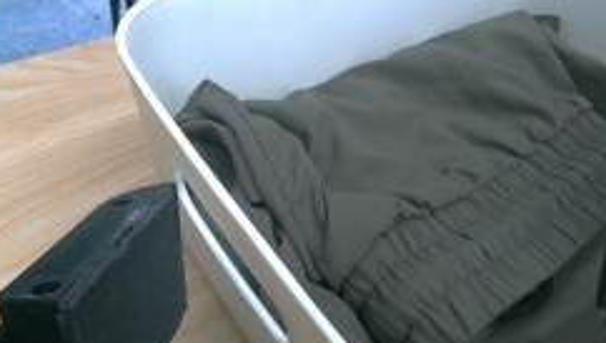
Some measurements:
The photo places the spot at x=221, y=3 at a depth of 22.9 cm.
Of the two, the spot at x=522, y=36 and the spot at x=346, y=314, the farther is the spot at x=522, y=36.
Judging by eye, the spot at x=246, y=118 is 20.8 cm from the camera.
